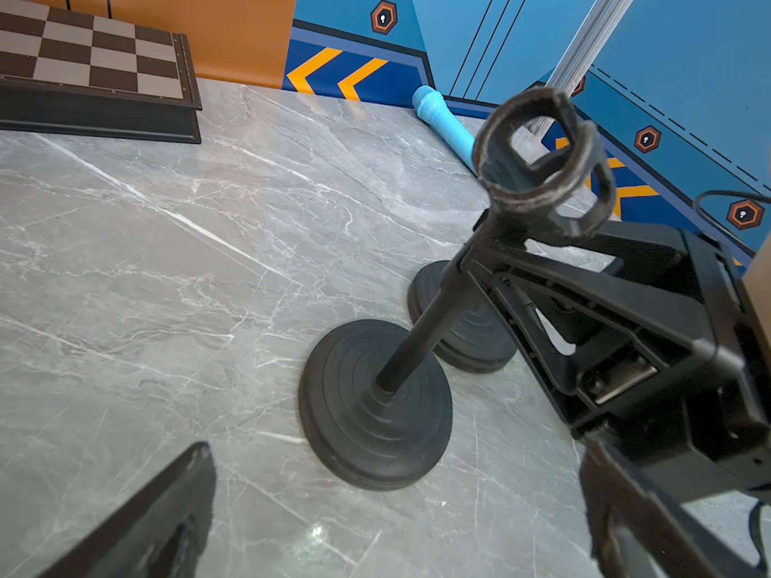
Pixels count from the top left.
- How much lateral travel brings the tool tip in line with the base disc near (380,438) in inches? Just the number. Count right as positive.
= -0.5
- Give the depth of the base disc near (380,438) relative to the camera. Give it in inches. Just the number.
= 9.3
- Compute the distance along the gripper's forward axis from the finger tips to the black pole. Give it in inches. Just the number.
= 3.3
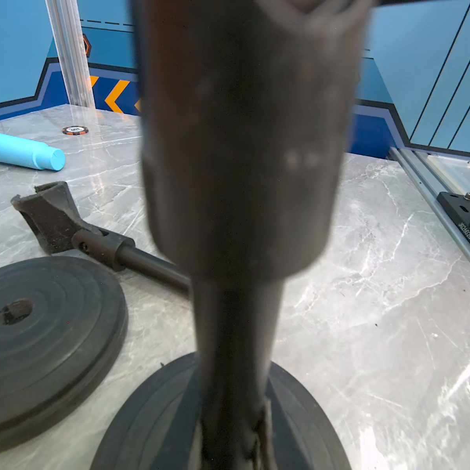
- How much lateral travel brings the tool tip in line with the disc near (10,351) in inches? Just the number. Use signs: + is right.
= -4.4
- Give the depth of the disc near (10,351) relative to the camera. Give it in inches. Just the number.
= 5.2
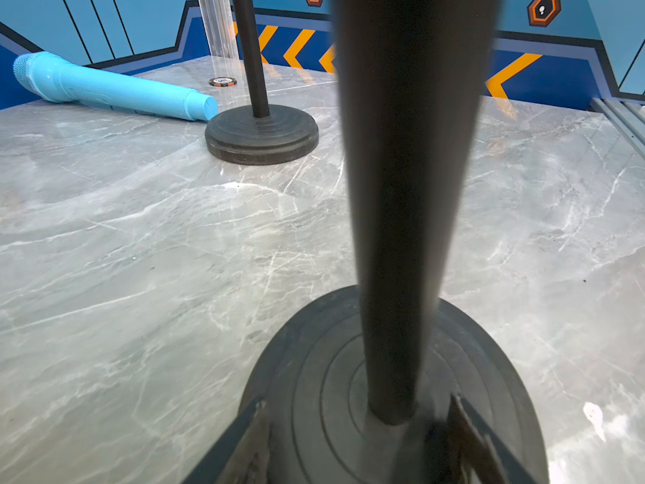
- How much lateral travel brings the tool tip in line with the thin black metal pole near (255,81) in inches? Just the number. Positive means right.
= -3.9
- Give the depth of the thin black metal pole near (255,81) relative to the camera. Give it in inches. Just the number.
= 11.0
